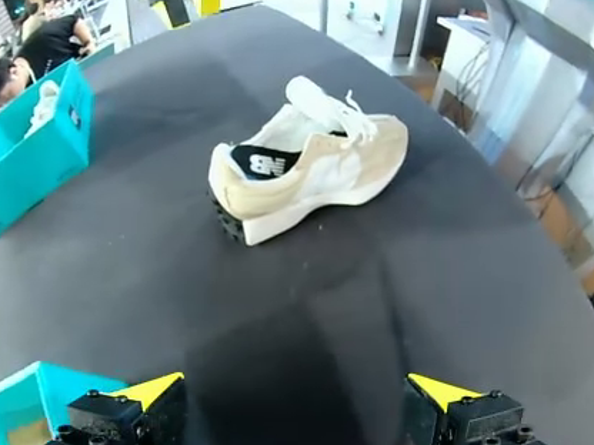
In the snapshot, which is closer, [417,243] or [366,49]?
[417,243]

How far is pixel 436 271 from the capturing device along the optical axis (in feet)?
1.129

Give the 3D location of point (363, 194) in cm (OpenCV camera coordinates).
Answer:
(8.6, -3.7, 38.7)

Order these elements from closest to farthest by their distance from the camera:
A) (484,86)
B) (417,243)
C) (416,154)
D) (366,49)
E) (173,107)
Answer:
(417,243) < (416,154) < (173,107) < (484,86) < (366,49)

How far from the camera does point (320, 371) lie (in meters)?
0.287

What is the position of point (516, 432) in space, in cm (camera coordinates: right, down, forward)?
(6.2, 5.5, 5.1)

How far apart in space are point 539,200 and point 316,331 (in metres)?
1.054

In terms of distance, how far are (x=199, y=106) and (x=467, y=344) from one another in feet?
1.953

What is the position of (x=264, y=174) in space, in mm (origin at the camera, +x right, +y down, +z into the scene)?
(-35, -53, 326)

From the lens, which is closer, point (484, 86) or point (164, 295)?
point (164, 295)

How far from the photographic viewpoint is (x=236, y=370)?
289mm

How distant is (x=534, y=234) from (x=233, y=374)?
478mm

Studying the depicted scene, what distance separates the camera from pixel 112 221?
40.4cm

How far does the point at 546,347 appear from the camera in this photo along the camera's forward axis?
27.8 cm

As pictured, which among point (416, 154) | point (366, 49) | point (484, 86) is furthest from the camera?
point (366, 49)

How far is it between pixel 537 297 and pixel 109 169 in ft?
2.375

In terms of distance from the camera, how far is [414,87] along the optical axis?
1.920 metres

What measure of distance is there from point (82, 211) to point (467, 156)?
0.662m

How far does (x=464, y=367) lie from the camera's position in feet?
0.913

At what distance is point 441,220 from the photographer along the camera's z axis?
385 mm

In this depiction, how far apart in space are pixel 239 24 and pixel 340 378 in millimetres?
986

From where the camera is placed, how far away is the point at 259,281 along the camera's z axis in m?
0.345

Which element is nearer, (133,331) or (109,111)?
(133,331)
